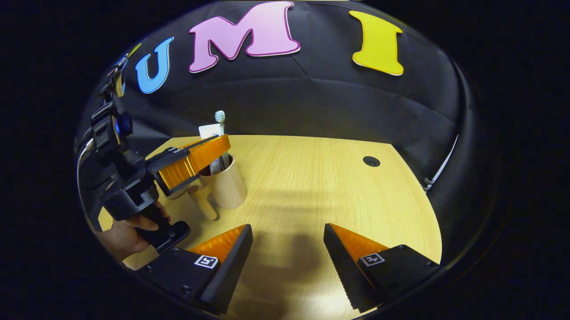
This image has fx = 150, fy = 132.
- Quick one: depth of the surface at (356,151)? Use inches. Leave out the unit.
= 16.3
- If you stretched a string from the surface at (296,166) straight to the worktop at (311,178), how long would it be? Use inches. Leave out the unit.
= 2.4
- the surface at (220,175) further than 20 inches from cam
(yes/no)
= no
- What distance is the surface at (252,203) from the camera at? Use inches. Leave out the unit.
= 10.7
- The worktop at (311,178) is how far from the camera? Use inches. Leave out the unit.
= 12.9
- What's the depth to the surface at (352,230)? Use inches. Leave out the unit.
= 8.1
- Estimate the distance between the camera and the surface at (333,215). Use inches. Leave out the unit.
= 9.3
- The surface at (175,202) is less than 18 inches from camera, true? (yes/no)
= yes
